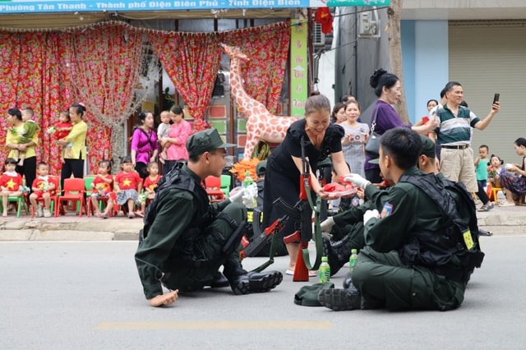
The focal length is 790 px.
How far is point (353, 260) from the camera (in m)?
7.07
